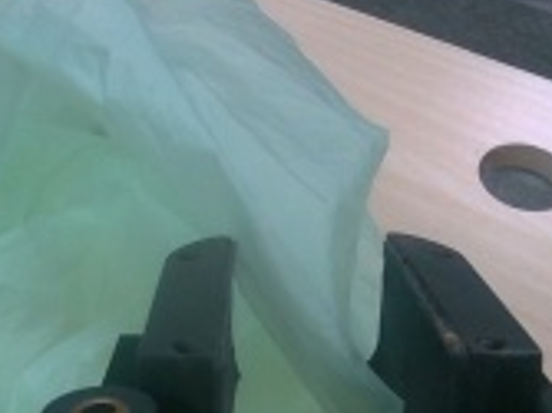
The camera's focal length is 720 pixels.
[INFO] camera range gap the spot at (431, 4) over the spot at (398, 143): 1205 millimetres
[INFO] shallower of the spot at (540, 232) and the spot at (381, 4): the spot at (540, 232)
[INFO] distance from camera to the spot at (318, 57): 461 millimetres
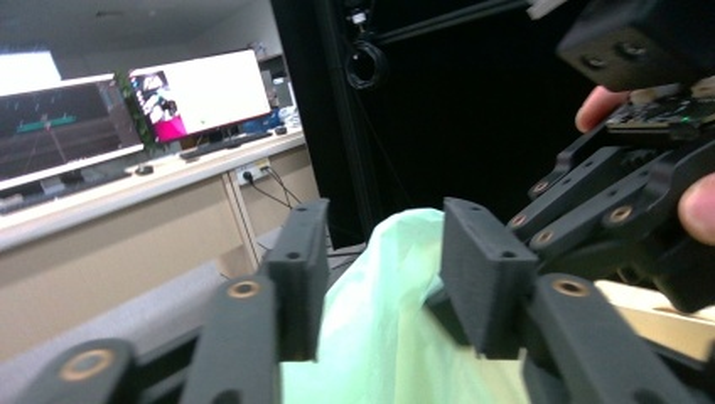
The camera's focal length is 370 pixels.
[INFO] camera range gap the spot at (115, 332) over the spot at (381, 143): 302 millimetres
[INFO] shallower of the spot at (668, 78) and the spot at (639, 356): the spot at (639, 356)
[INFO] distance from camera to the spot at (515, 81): 1119 millimetres
